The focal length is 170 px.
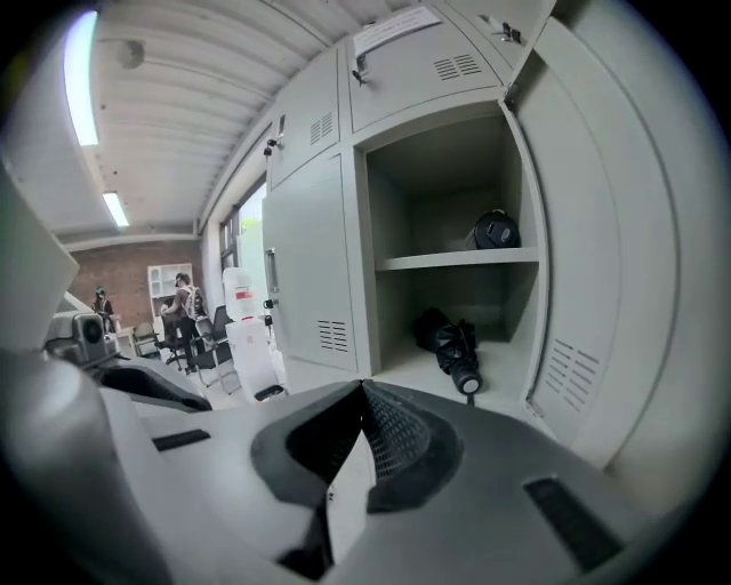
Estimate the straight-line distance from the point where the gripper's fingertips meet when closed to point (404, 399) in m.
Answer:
0.04

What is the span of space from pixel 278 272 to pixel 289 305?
3.40 inches

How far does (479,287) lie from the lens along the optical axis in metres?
0.51

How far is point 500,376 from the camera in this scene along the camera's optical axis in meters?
0.24

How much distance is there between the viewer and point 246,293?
1295 mm

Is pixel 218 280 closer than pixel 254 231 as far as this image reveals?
No

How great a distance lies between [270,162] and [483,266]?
29.23 inches

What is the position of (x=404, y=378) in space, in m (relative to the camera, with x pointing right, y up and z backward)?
(0.069, -0.151, -0.282)

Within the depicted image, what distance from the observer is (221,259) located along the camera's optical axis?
9.459 ft

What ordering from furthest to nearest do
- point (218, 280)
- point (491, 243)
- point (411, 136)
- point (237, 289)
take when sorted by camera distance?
point (218, 280) > point (237, 289) > point (491, 243) > point (411, 136)

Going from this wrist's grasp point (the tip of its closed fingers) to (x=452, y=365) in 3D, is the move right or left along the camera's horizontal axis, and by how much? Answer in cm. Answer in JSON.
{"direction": "right", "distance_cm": 14.9}

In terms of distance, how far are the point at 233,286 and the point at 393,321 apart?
142.2 centimetres

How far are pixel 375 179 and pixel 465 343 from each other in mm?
370

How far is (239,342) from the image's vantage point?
1211 millimetres

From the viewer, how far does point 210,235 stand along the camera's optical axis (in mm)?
2676

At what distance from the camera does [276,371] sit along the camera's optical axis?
1.44 meters

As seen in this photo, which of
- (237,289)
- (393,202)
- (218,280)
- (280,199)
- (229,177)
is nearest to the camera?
(280,199)

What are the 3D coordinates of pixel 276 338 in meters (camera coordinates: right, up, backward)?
(-0.238, -0.122, -0.426)

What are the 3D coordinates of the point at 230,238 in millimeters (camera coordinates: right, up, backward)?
(-2545, 1037, -2677)

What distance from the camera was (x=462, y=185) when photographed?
0.45 meters

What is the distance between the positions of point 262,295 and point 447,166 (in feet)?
7.43

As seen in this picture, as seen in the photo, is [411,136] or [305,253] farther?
[305,253]

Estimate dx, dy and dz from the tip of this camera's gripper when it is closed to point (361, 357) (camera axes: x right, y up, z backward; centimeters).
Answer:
(-0.1, -6.3, -19.6)

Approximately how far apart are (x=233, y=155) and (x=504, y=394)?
9.133 ft

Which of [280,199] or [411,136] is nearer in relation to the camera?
[411,136]

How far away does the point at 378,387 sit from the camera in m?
0.10

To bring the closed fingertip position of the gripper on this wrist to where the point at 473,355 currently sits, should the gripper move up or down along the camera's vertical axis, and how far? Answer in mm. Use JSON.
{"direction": "down", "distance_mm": 56}
